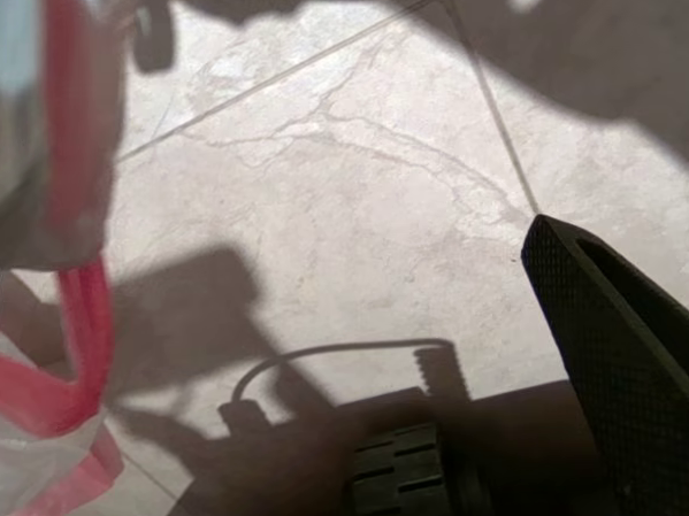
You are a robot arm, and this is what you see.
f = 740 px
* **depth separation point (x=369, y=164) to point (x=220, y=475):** 0.162 metres.
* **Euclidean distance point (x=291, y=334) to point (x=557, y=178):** 0.164 metres.
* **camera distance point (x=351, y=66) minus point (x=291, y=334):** -0.105 metres.
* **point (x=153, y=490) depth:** 0.532 metres.
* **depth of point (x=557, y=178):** 0.376 metres.
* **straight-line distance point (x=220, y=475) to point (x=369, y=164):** 0.276 metres.
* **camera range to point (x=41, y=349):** 0.425 metres.
